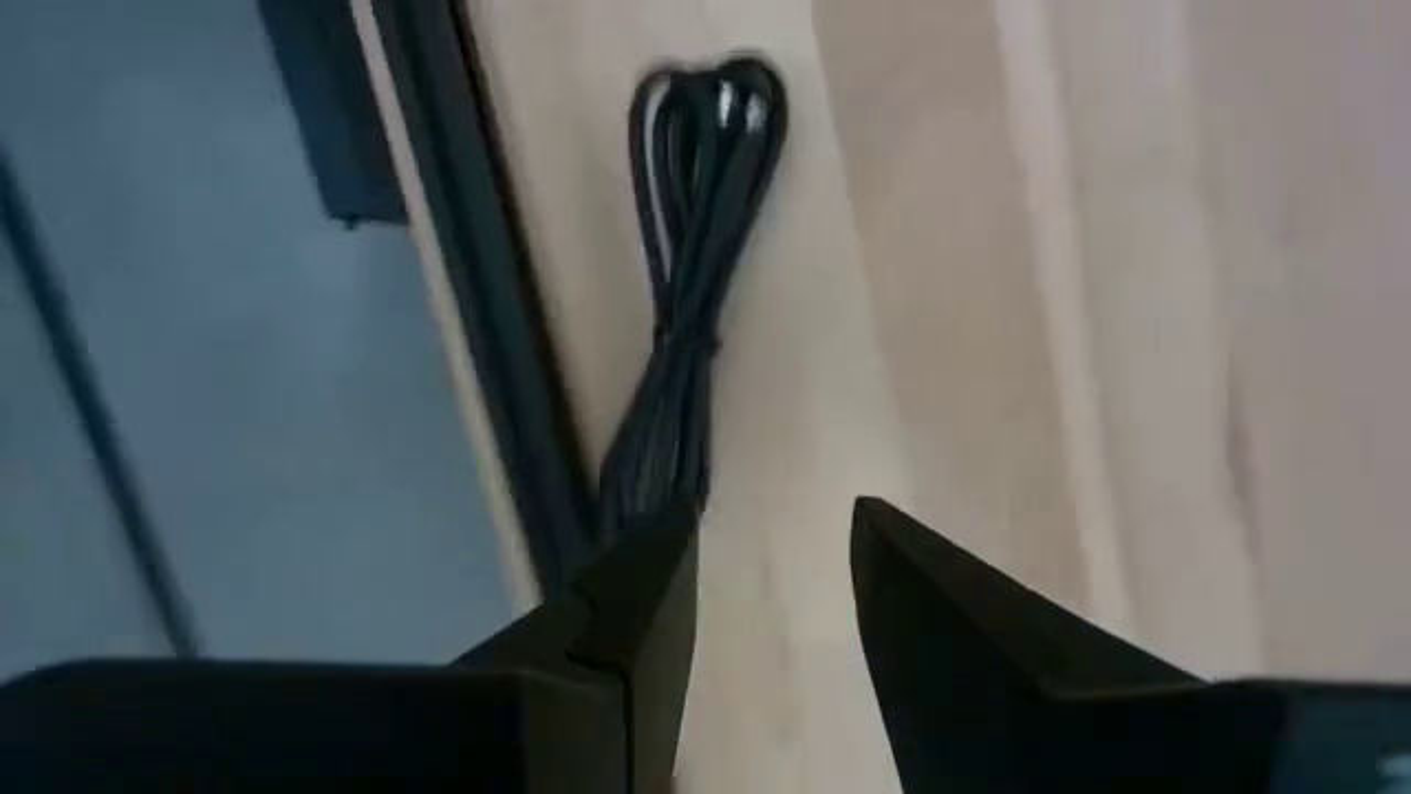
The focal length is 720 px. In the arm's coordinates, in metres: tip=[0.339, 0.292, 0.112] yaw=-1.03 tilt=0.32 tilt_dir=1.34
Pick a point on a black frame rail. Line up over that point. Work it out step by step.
Black frame rail: at (497, 378)
Where the gripper would land: (835, 416)
Gap right in the picture ≈ -0.107 m
Gap up in the picture ≈ 0.013 m
Picture right, in the arm's axes = (cos(yaw), sin(yaw)) = (cos(-1.03), sin(-1.03)) = (0.515, -0.857)
Picture up, in the arm's axes = (-sin(yaw), cos(yaw)) = (0.857, 0.515)
Move = gap right × picture right + gap up × picture up = -0.107 × (0.515, -0.857) + 0.013 × (0.857, 0.515) = (-0.044, 0.098) m
New position = tip + move = (0.339, 0.292) + (-0.044, 0.098) = (0.295, 0.390) m
Length of the move = √((-0.044)² + 0.098²) = 0.107 m
Lined up before the move (within 0.02 m)? 0.107 ≥ 0.02, so no
